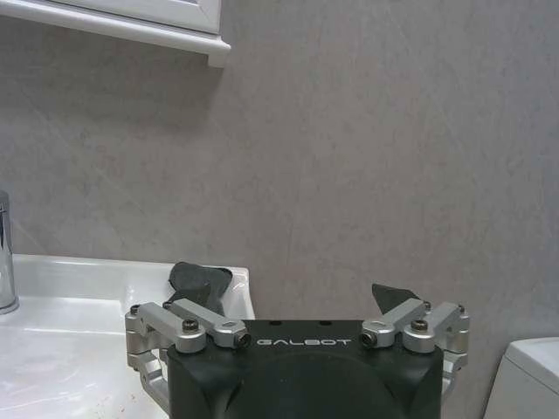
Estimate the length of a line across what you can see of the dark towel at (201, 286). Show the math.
Actual span ≈ 10.0 cm
Edge pixels: (169, 279), (224, 292)
Apparent span = √((224 − 169)² + (292 − 279)²) = 57 px
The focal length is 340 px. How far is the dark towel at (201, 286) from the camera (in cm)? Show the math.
Distance from the camera = focal length × actual span / apparent span = 340 × 10.0 / 57 = 59.6 cm
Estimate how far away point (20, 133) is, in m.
0.554
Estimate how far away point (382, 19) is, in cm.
62.5
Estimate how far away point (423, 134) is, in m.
0.690
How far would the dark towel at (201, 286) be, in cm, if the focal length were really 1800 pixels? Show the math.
Distance from the camera = focal length × actual span / apparent span = 1800 × 10.0 / 57 = 315.8 cm
